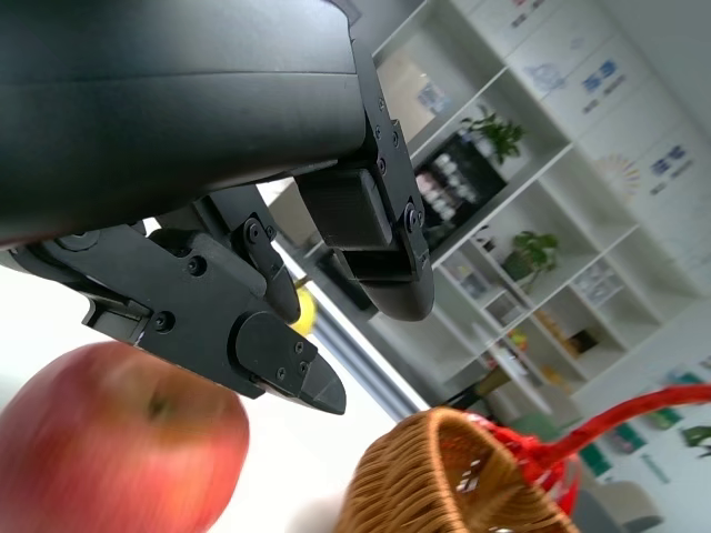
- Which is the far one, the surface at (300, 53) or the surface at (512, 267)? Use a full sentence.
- Of the surface at (300, 53) and the surface at (512, 267), the more remote from the camera is the surface at (512, 267).
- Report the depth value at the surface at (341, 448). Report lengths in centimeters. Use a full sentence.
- The surface at (341, 448) has a depth from the camera of 32 cm.
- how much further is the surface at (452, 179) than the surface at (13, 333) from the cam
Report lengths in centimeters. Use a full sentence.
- Relative to the camera, the surface at (452, 179) is deeper than the surface at (13, 333) by 349 cm.
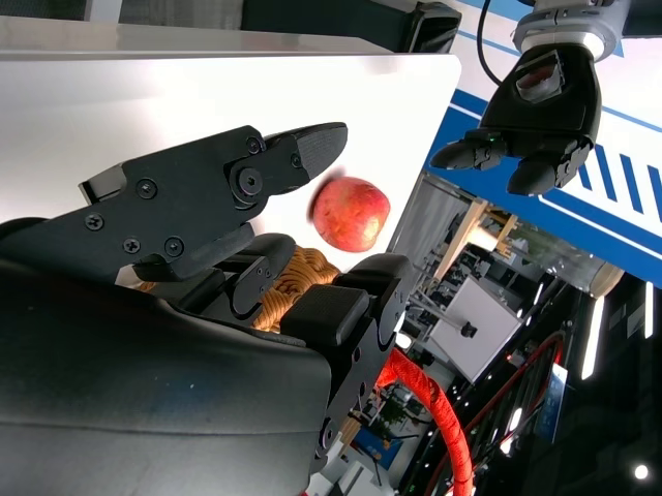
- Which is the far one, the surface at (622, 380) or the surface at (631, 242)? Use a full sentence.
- Of the surface at (622, 380) and the surface at (631, 242), the more remote from the camera is the surface at (622, 380).
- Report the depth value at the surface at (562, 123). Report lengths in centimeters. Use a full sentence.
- The surface at (562, 123) has a depth from the camera of 31 cm.
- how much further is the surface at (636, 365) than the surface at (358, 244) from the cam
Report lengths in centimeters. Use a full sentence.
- Relative to the camera, the surface at (636, 365) is deeper than the surface at (358, 244) by 351 cm.
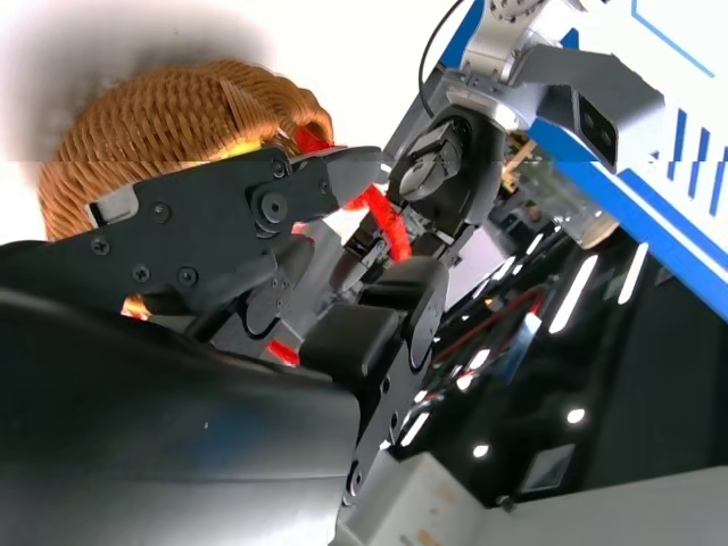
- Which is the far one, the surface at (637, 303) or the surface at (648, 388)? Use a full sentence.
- Of the surface at (637, 303) and the surface at (648, 388), the more remote from the camera is the surface at (637, 303).
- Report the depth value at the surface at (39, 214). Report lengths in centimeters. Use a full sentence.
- The surface at (39, 214) has a depth from the camera of 27 cm.
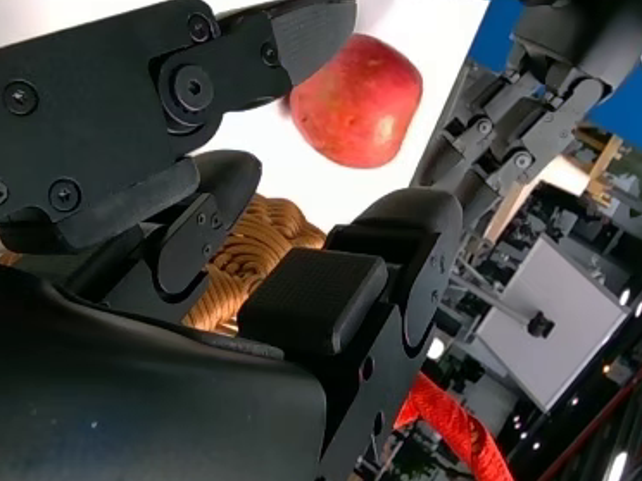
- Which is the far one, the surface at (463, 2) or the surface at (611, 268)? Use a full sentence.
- Of the surface at (463, 2) and the surface at (611, 268), the more remote from the camera is the surface at (611, 268).
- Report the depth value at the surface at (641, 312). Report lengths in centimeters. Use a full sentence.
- The surface at (641, 312) has a depth from the camera of 558 cm.
